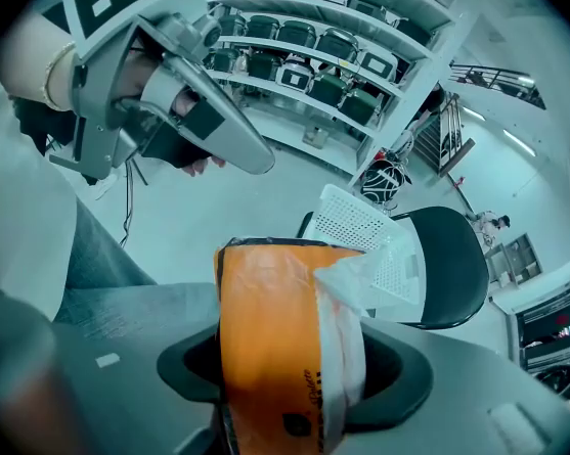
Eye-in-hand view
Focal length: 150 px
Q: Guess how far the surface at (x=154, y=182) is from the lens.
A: 104.3 centimeters
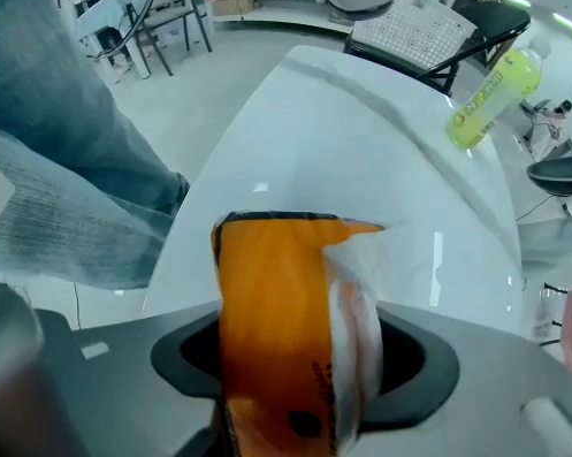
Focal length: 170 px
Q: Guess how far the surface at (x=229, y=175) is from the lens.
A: 17.1 centimeters
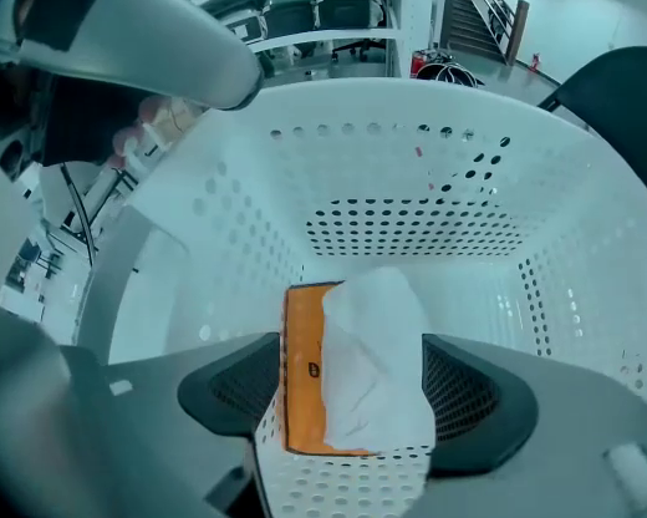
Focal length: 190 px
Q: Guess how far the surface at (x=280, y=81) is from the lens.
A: 121.2 centimeters
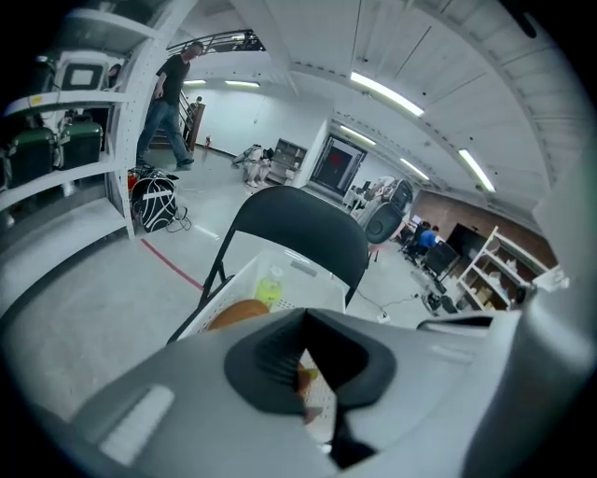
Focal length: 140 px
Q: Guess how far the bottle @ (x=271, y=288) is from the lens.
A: 32.0 centimeters
